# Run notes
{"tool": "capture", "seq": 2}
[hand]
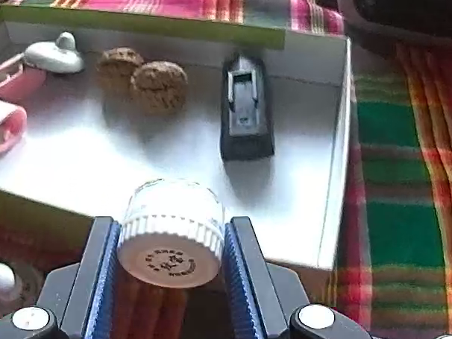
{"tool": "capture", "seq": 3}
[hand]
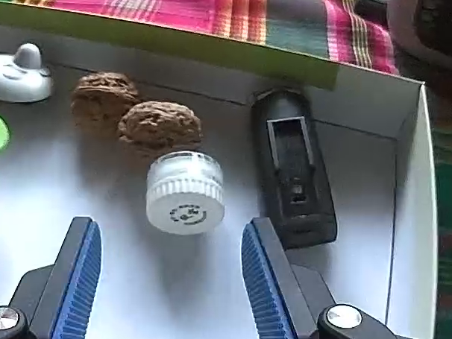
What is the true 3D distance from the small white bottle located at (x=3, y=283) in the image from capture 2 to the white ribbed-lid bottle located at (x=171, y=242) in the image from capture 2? 0.09 m
